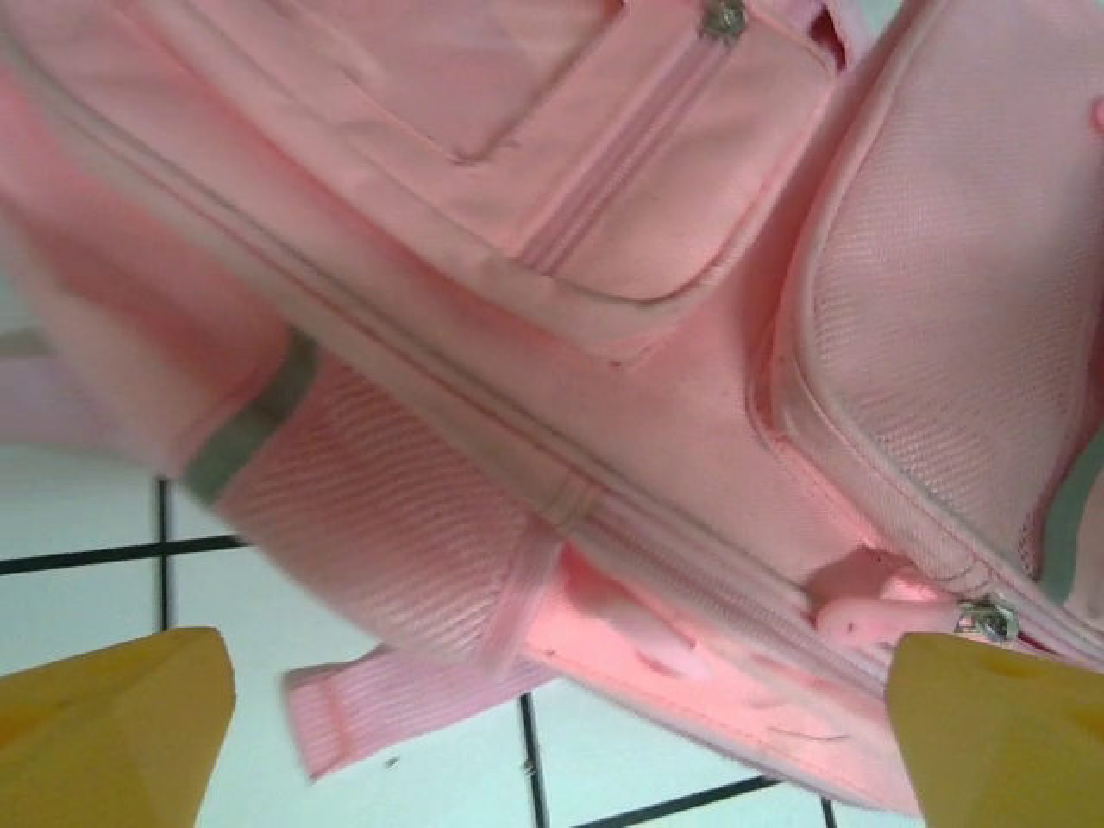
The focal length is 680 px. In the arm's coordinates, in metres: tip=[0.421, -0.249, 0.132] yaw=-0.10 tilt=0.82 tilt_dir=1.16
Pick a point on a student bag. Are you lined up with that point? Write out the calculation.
Student bag: pixel (570, 259)
Going straight down, the gripper lands at: (456, 651)
Offset right in the picture ≈ 0.011 m
Offset up in the picture ≈ 0.079 m
Picture right, in the arm's axes = (cos(yaw), sin(yaw)) = (cos(-0.10), sin(-0.10)) = (0.995, -0.100)
Picture up, in the arm's axes = (-sin(yaw), cos(yaw)) = (0.100, 0.995)
Move = offset right × picture right + offset up × picture up = 0.011 × (0.995, -0.100) + 0.079 × (0.100, 0.995) = (0.019, 0.078) m
Target = tip + move = (0.421, -0.249) + (0.019, 0.078) = (0.440, -0.171) m
Distance to move = √(0.019² + 0.078²) = 0.080 m
Lined up (within 0.02 m)? 0.080 ≥ 0.02, so no
